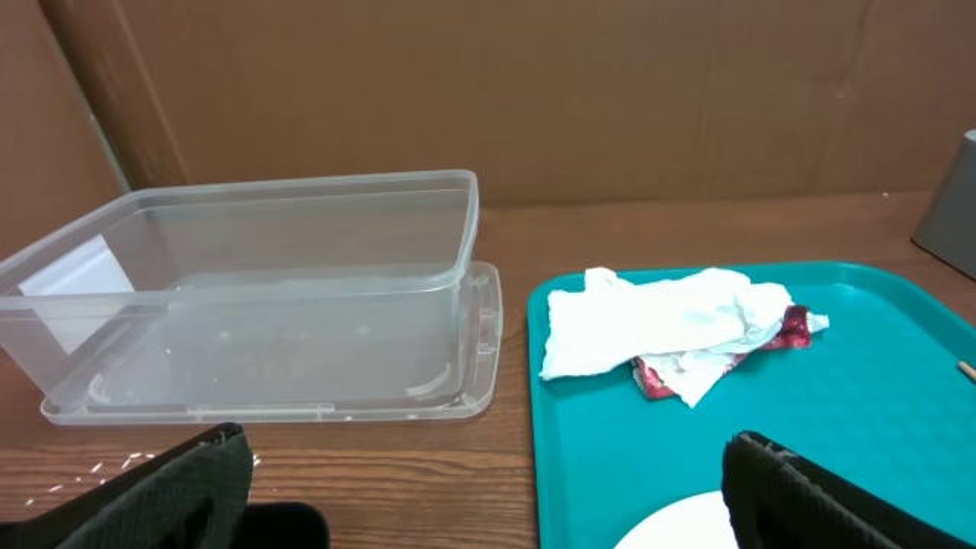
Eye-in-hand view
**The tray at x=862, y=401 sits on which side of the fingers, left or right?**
Right.

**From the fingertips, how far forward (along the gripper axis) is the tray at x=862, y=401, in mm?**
Approximately 168 mm.

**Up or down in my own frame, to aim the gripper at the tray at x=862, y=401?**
Down.

